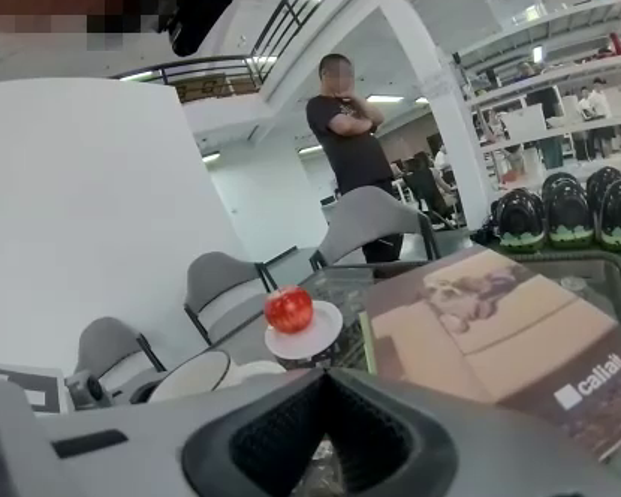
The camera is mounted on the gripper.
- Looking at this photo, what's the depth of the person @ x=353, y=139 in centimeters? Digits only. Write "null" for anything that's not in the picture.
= 116
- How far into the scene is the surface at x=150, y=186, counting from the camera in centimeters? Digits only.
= 120
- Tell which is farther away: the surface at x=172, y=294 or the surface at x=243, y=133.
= surface at x=243, y=133
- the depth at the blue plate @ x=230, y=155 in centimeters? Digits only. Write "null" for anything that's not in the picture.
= null
